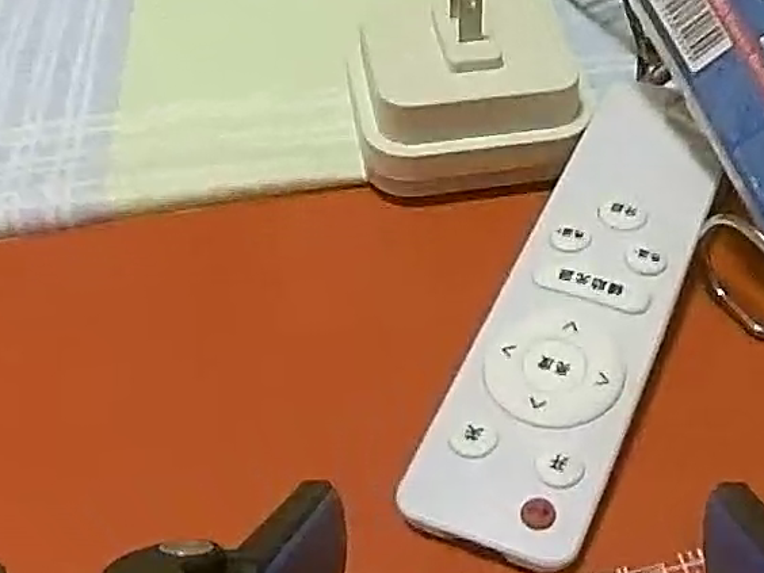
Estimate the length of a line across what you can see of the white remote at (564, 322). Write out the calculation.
Real span ≈ 3.9 cm
Endpoints: (499, 294), (653, 361)
Apparent span = sqrt((653 - 499)^2 + (361 - 294)^2) = 168 px
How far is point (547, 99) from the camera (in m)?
0.27
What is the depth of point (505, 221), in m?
0.28
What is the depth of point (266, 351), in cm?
23.9
